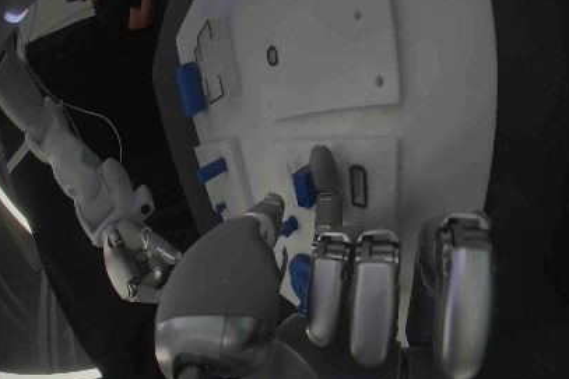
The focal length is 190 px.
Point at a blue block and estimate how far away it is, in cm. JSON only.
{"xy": [189, 84], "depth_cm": 20.7}
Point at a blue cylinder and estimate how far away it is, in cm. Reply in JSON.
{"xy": [207, 172], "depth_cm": 21.5}
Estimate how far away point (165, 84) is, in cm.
35.0
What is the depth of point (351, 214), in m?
0.14
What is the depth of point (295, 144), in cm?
14.7
